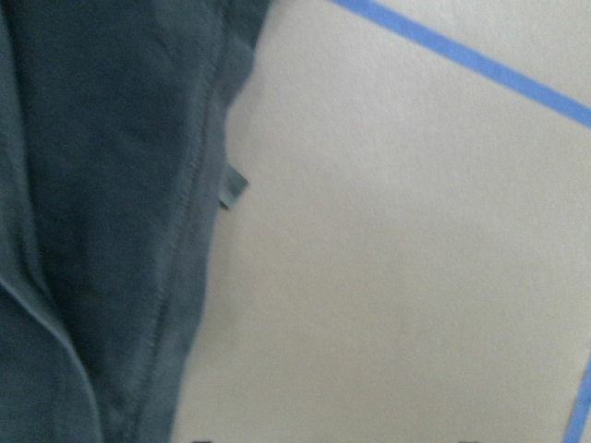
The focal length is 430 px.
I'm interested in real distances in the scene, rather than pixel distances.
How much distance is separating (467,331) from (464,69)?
0.137m

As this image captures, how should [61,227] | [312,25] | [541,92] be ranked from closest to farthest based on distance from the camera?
[61,227], [312,25], [541,92]

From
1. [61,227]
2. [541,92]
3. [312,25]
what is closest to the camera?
[61,227]

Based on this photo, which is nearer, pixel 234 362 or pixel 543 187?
pixel 234 362

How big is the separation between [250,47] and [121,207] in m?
0.095

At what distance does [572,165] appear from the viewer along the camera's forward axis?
0.233 m

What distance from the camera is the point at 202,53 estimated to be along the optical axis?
0.193 m

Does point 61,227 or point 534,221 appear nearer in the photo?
point 61,227

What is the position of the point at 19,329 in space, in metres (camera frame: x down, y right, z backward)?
(0.046, -0.116, -0.178)

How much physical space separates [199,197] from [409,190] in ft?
0.344

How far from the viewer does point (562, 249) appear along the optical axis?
0.231 metres

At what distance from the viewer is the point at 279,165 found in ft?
0.681

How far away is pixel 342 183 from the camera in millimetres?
212

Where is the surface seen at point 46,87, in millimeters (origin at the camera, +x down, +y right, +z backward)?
(-58, -108, -185)

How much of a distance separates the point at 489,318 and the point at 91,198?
0.203 metres

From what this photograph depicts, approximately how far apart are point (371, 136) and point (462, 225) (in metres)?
0.067

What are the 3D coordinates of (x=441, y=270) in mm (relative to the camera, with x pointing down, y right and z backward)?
(26, 75, -220)

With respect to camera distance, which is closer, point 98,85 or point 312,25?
point 98,85

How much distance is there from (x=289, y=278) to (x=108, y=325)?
8.3 centimetres

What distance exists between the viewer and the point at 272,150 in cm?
20.7

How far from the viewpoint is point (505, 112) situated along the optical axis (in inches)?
8.96

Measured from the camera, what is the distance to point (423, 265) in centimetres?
21.9

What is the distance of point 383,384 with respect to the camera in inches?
8.45
